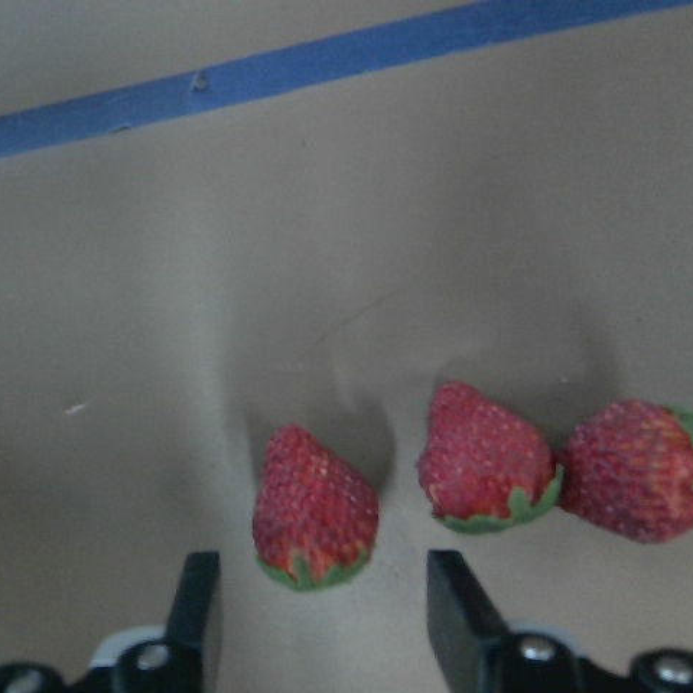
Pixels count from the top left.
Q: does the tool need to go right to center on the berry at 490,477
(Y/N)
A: Y
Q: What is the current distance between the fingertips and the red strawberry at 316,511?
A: The red strawberry at 316,511 is located 2.7 centimetres from the end effector's fingertips.
